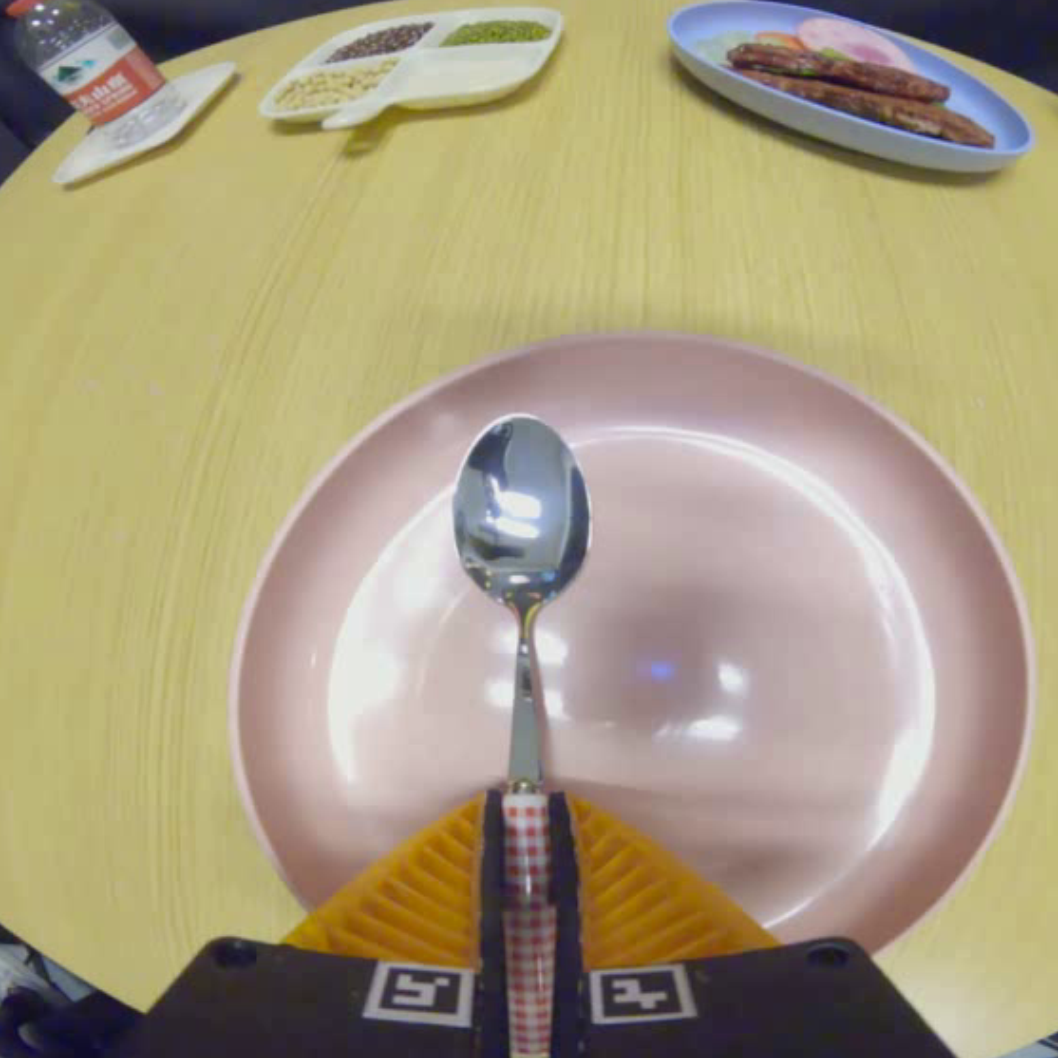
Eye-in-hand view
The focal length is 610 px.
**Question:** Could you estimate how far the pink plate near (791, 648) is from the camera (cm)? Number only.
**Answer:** 15.1

